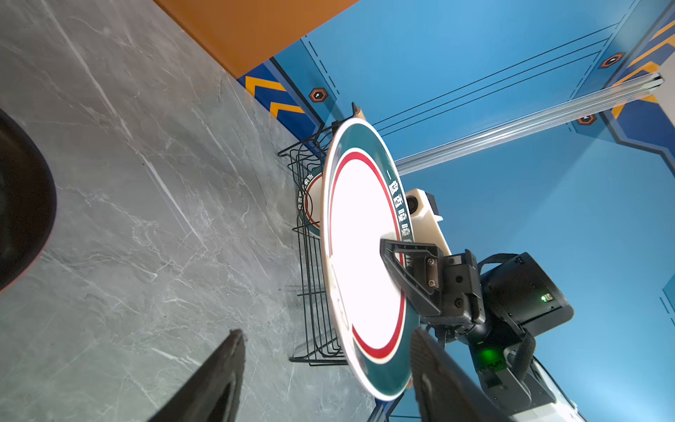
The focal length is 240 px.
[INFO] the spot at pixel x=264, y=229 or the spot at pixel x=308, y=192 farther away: spot at pixel x=308, y=192
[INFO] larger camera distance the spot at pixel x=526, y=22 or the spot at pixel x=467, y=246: spot at pixel x=467, y=246
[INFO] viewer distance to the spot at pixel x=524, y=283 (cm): 25
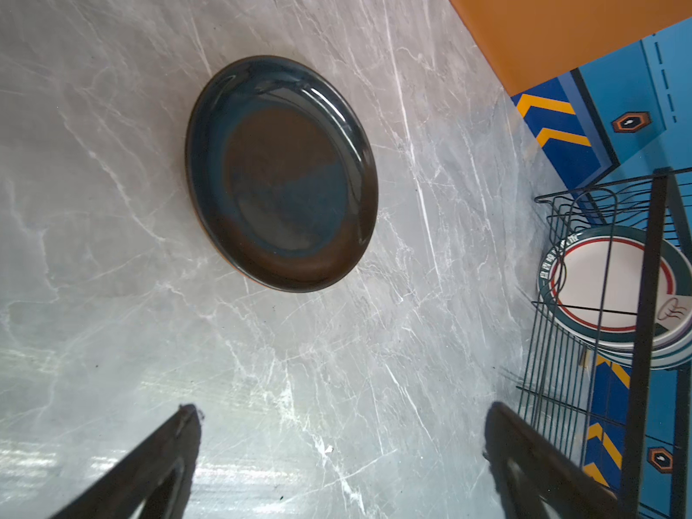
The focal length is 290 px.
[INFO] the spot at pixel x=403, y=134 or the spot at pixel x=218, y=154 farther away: spot at pixel x=403, y=134
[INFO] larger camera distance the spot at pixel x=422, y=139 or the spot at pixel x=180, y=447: spot at pixel x=422, y=139
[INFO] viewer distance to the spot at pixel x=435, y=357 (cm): 35
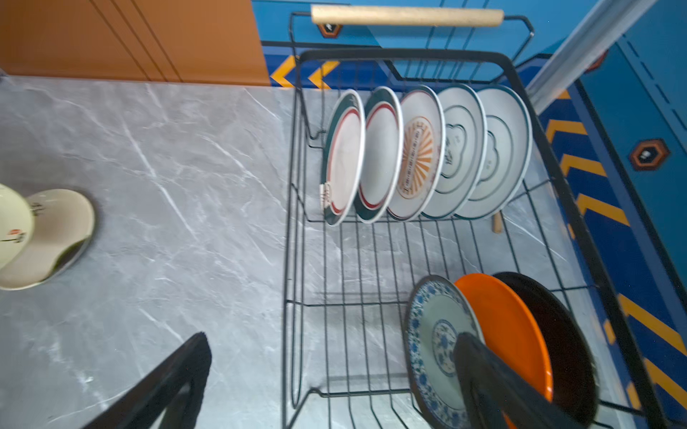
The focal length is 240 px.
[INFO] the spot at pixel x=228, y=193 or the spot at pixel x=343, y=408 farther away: spot at pixel x=228, y=193
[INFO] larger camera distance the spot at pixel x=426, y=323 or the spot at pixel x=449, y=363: spot at pixel x=426, y=323
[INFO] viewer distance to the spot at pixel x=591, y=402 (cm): 21
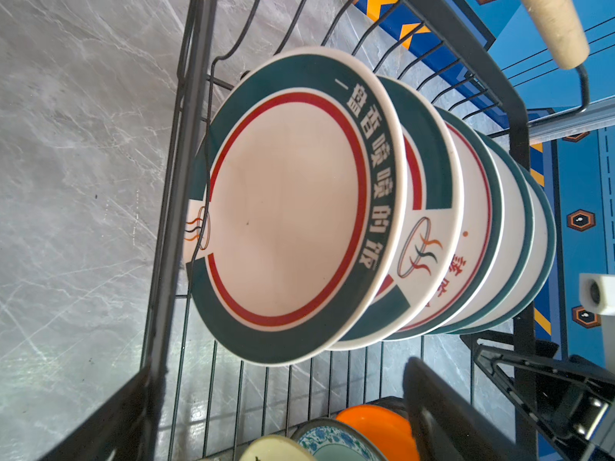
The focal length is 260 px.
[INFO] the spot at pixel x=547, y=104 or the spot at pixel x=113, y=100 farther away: spot at pixel x=547, y=104
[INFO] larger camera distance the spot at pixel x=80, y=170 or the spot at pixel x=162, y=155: spot at pixel x=162, y=155
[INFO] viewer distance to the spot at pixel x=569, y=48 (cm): 20
